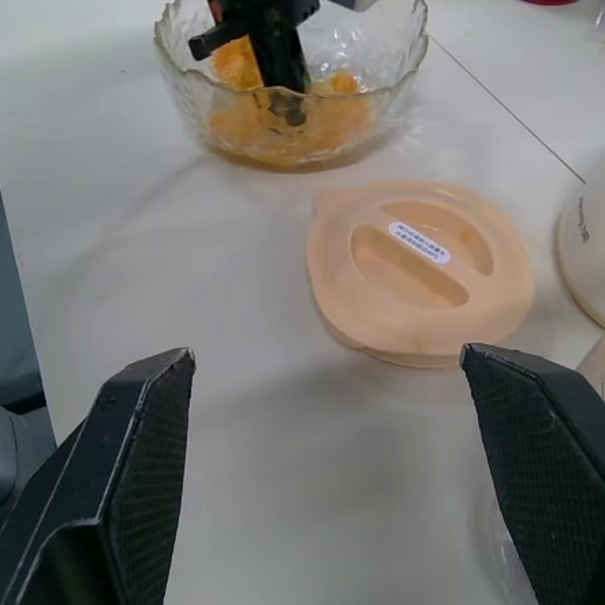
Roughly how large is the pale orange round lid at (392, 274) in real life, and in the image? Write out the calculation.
True size ≈ 12.2 cm
Endpoints: (309, 274), (530, 274)
Size in pixels = 530 - 309 = 221 px
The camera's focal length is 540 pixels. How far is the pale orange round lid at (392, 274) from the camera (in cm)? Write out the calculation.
Distance = focal length × true size / size in pixels = 540 × 12.2 / 221 = 29.8 cm
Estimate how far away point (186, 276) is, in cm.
30.8
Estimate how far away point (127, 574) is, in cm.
6.3
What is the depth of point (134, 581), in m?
0.07
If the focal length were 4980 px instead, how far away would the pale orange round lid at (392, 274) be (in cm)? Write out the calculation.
Distance = focal length × true size / size in pixels = 4980 × 12.2 / 221 = 274.9 cm
